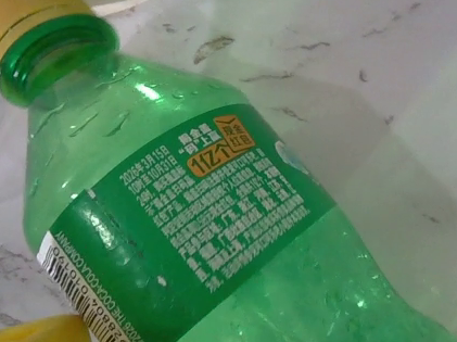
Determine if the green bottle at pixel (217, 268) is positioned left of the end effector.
Yes.
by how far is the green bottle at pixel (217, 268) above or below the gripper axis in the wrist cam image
Up by 2.3 cm.
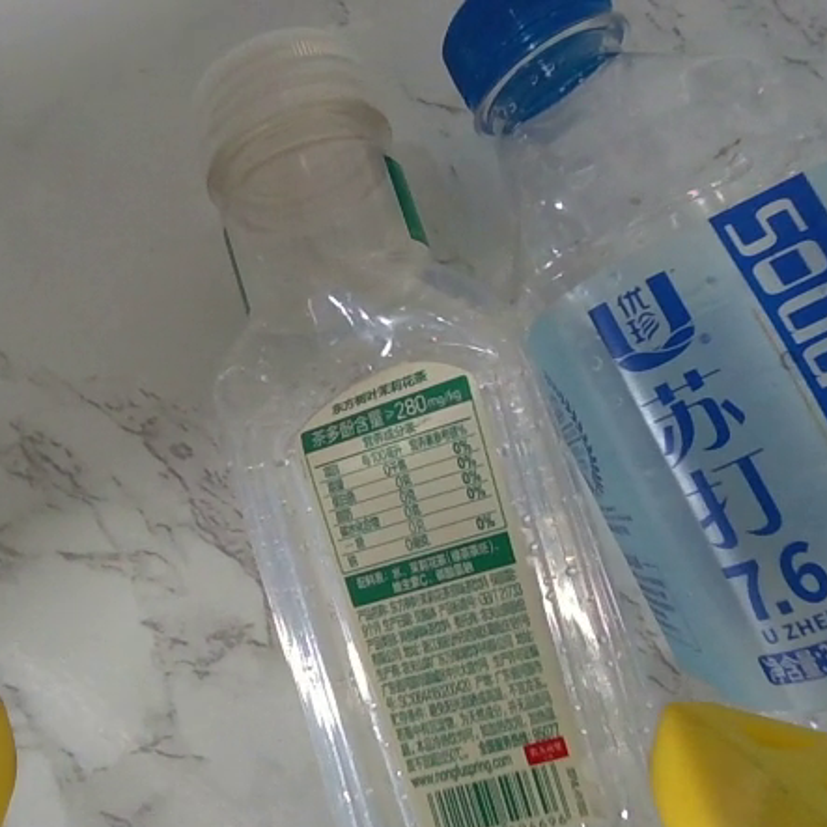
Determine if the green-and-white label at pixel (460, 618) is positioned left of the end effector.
No.
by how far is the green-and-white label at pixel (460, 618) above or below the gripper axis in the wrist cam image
Up by 0.1 cm.
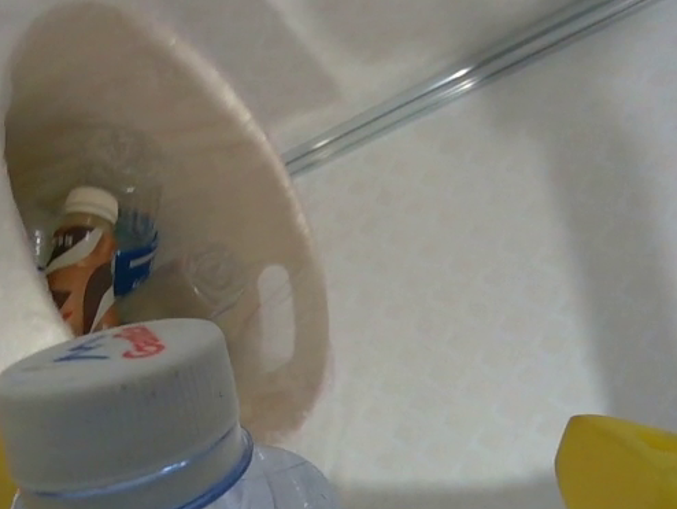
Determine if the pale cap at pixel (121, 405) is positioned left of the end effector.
Yes.
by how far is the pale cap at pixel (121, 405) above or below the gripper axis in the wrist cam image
Up by 1.7 cm.
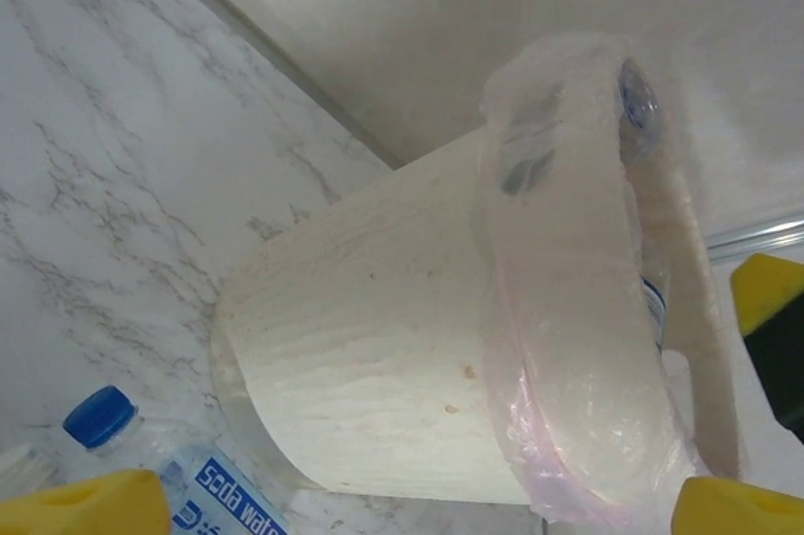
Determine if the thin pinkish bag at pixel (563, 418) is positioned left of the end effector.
No.
